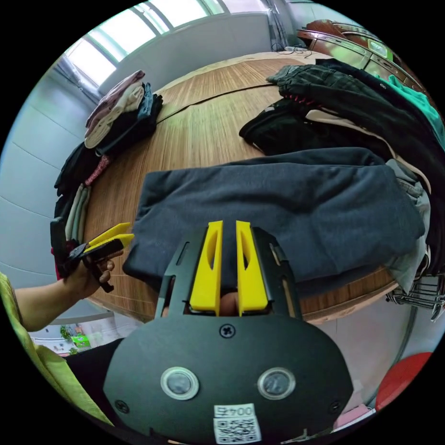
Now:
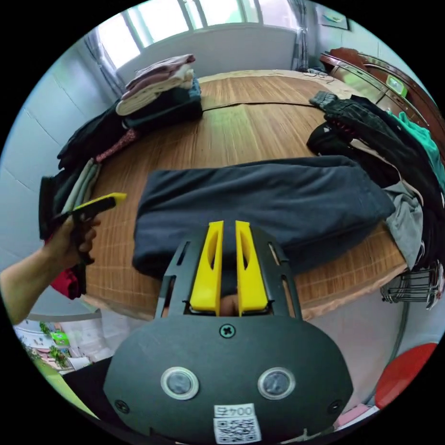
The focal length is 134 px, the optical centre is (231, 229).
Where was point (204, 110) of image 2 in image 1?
[158, 122]
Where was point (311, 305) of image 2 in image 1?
hidden
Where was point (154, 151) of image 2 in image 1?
[119, 174]
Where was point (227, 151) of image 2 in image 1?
[162, 167]
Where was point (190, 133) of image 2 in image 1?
[143, 152]
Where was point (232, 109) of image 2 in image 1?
[179, 115]
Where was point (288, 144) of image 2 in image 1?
[219, 142]
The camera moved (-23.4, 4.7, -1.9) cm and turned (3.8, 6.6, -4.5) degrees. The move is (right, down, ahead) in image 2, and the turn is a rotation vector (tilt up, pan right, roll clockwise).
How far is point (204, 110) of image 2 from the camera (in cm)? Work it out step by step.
Match in image 1: (158, 122)
Lens distortion: too large to triangulate
Depth by eye ≈ 47.4 cm
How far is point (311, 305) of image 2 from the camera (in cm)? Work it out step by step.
Match in image 1: hidden, so can't triangulate
Depth by eye ≈ 22.2 cm
